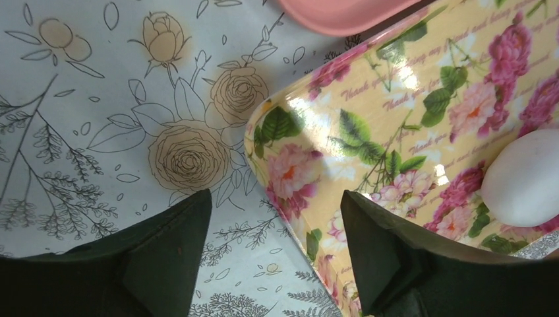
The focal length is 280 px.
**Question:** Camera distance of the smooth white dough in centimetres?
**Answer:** 16.5 cm

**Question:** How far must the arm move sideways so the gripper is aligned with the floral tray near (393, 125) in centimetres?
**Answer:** 6.6 cm to the right

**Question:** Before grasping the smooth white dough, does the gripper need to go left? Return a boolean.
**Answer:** false

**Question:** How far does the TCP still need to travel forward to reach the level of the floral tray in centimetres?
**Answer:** 3.7 cm

